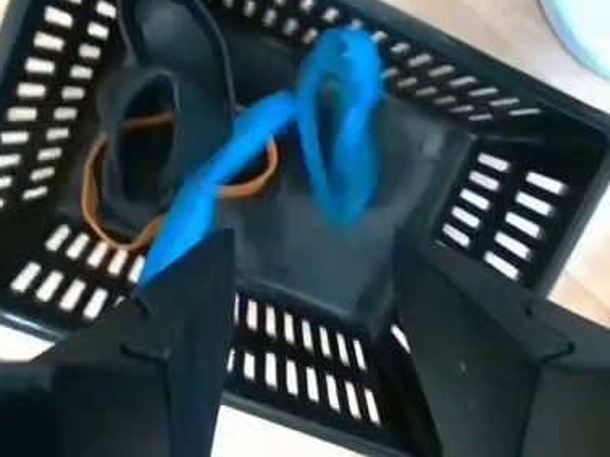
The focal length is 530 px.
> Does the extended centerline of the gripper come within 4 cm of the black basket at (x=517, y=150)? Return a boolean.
False
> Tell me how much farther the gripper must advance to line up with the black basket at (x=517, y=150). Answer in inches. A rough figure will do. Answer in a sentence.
To be level with the black basket at (x=517, y=150), the gripper must still advance 2 in.
